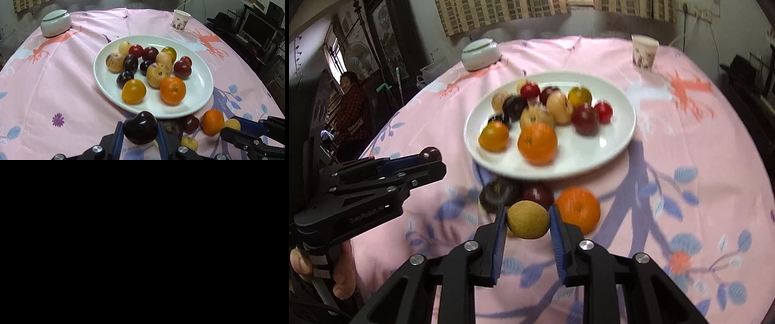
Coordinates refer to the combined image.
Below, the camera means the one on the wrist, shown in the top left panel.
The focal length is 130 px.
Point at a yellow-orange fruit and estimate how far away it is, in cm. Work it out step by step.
Location: (133, 91)
Opposite edges: (122, 89), (145, 95)
Size in the image = sqrt((145 - 122)^2 + (95 - 89)^2) = 24 px
True size ≈ 3.9 cm
Depth = focal length * true size / size in the image = 130 * 3.9 / 24 = 21.1 cm
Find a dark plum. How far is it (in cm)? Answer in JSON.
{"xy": [140, 128], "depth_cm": 10.8}
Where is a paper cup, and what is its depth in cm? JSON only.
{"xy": [180, 20], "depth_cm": 43.6}
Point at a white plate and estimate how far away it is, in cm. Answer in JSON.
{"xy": [203, 87], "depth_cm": 25.5}
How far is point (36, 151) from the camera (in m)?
0.144
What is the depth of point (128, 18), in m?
0.503
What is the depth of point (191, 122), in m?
0.192
